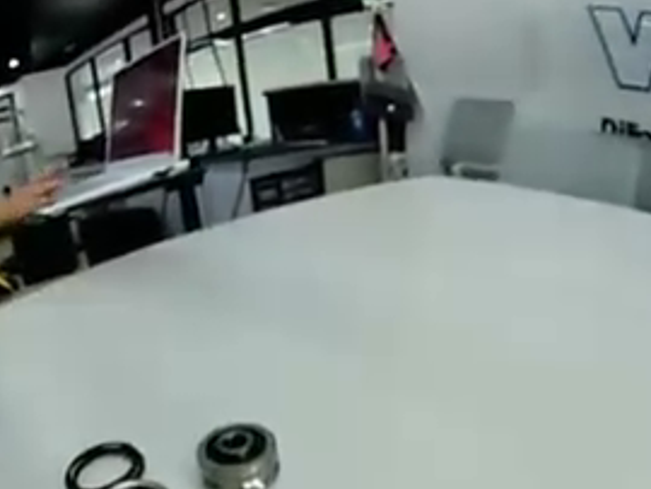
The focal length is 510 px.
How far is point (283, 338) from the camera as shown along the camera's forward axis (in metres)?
0.399

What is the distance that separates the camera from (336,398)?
12.12 inches

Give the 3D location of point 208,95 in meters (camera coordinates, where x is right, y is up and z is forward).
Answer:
(-0.648, 0.909, 2.869)

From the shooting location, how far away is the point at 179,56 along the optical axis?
31.55 inches

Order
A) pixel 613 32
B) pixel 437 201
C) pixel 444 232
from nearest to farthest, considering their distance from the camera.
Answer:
pixel 444 232 → pixel 437 201 → pixel 613 32

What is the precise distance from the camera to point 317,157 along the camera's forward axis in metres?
2.498

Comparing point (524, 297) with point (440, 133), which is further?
point (440, 133)

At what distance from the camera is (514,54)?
217.3 centimetres

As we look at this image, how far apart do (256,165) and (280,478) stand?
7.073 feet

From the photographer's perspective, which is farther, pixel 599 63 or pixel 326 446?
pixel 599 63

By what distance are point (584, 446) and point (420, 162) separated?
245.4 centimetres

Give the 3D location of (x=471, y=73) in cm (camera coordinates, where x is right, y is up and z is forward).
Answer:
(69.0, 86.8, 232.4)

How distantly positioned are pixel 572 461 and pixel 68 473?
11.13 inches

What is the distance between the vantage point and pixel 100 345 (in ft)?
1.368

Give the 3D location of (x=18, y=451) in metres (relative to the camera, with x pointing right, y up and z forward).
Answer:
(-0.201, -0.122, 0.268)

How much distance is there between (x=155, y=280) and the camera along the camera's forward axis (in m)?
0.595

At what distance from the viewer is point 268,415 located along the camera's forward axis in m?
0.295

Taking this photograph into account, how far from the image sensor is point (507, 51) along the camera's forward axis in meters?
2.191

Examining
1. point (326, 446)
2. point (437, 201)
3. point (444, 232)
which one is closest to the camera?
point (326, 446)

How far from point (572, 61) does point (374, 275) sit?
2.062m

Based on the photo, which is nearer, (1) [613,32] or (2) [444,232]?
(2) [444,232]

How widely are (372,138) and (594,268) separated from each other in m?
2.275

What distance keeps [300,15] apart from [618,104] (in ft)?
8.365
